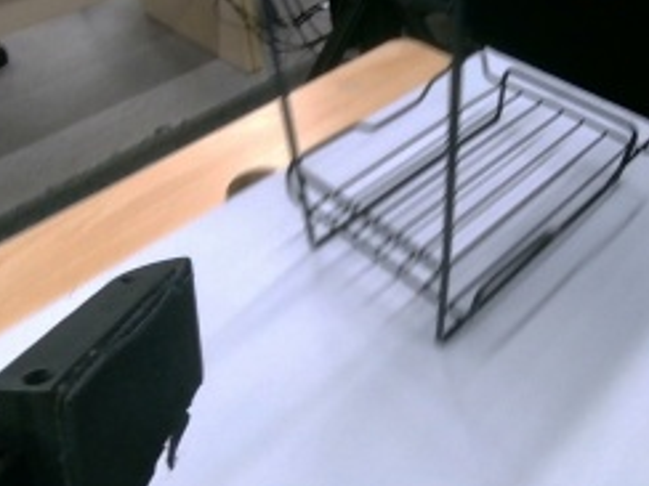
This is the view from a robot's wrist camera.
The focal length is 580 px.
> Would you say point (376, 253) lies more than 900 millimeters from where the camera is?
nope
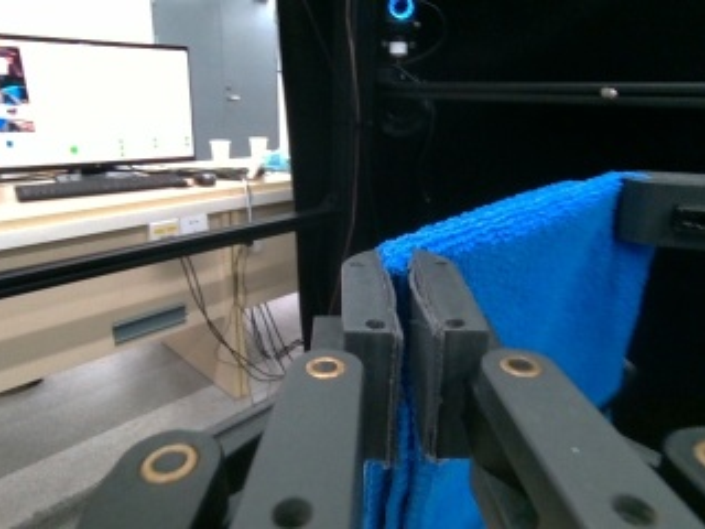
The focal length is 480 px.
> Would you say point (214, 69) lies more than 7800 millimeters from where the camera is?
nope
